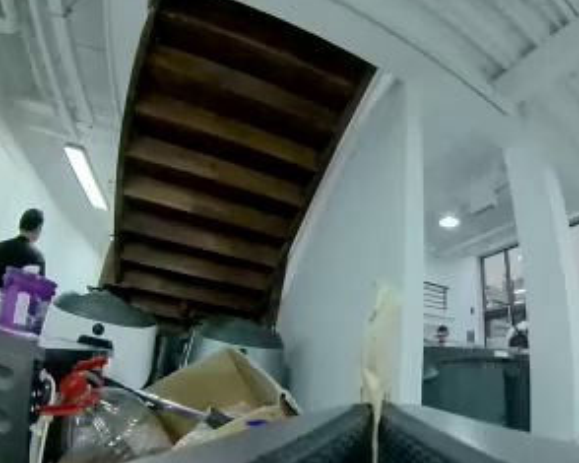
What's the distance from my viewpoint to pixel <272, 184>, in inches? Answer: roughly 78.5in
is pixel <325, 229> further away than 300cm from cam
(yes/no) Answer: no
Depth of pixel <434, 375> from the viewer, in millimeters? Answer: roughly 987mm
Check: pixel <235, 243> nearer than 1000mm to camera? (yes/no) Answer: no
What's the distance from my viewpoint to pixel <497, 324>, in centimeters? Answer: roughly 500.3cm
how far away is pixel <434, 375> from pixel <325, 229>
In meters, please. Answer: roughly 1.227m
